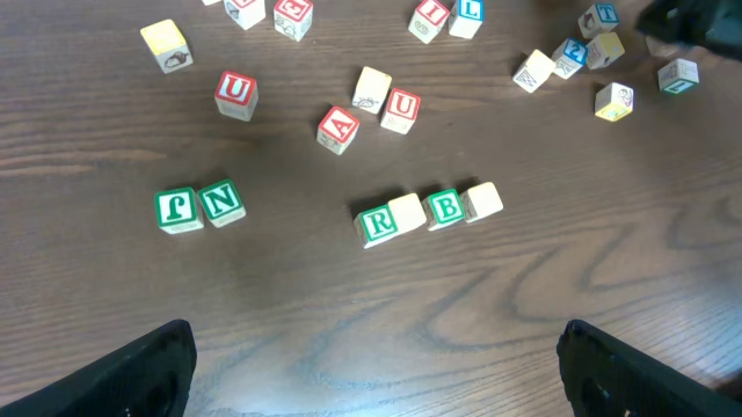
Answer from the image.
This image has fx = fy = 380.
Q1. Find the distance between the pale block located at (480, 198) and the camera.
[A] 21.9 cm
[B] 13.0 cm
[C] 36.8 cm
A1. [C] 36.8 cm

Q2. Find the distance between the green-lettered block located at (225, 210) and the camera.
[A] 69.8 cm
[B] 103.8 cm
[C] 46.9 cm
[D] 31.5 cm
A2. [D] 31.5 cm

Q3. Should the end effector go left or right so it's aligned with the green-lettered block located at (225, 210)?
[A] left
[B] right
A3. [A] left

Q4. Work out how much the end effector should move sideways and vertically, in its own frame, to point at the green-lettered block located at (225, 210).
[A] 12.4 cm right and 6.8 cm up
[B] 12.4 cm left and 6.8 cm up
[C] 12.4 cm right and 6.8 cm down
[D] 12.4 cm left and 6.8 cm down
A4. [D] 12.4 cm left and 6.8 cm down

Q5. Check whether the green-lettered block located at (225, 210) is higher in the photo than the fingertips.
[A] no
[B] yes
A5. [B] yes

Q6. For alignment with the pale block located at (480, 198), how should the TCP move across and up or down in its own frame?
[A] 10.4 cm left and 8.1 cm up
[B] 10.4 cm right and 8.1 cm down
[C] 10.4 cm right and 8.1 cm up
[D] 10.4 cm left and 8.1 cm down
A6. [B] 10.4 cm right and 8.1 cm down

